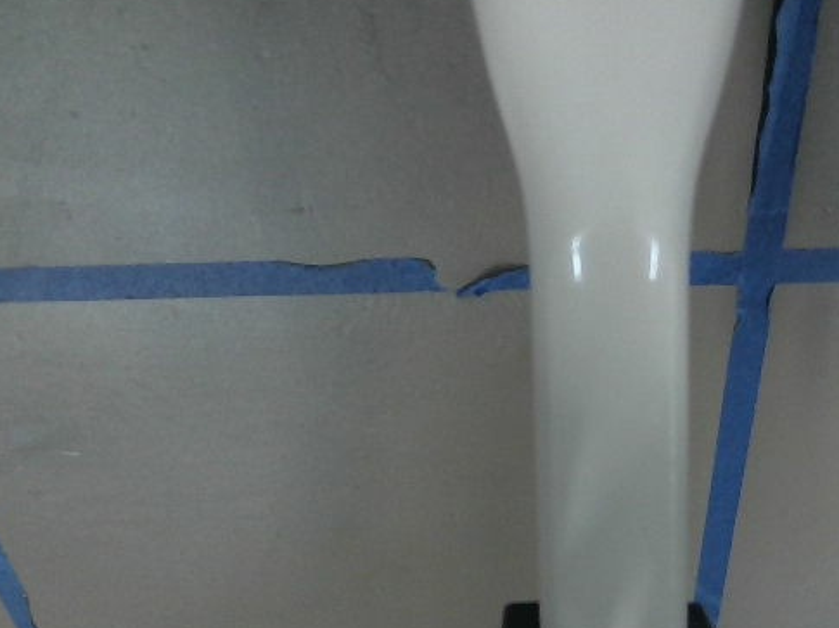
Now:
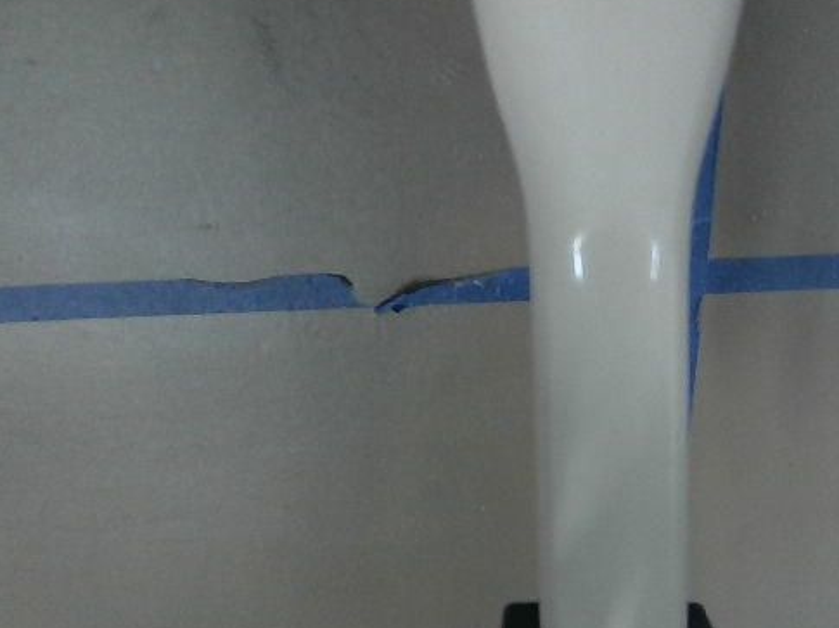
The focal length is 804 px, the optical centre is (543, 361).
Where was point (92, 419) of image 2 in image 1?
[176, 396]
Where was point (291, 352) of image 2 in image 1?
[372, 333]
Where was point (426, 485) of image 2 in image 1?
[493, 467]
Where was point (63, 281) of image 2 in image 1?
[158, 260]
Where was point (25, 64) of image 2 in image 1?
[138, 50]
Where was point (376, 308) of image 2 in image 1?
[457, 292]
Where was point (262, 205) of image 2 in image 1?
[354, 189]
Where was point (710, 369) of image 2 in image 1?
[777, 358]
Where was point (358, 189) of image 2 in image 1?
[448, 175]
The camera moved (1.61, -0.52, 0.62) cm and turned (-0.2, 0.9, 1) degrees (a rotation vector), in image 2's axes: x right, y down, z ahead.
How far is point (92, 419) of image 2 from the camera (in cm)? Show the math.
Same point in image 1: (176, 396)
Lens distortion: small
Corrected for the turn = (176, 396) rotated by (0.2, -0.9, -1) degrees = (161, 400)
Disparity in x = 161 - 92 = 69 px
Pixels from centre = 161 - 543 = -382 px
Depth = (focal length * move right - pixels from centre * move ahead) / disparity = (804 * 1.61 - (-382) * 0.62) / 69 = (1294.44 - (-236.84)) / 69 = 1531.28 / 69 = 22.2 cm
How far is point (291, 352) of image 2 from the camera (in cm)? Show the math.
Same point in image 1: (372, 333)
Lens distortion: small
Corrected for the turn = (372, 333) rotated by (0.2, -0.9, -1) degrees = (358, 333)
Disparity in x = 358 - 291 = 67 px
Pixels from centre = 358 - 543 = -185 px
Depth = (focal length * move right - pixels from centre * move ahead) / disparity = (804 * 1.61 - (-185) * 0.62) / 67 = (1294.44 - (-114.7)) / 67 = 1409.14 / 67 = 21.0 cm
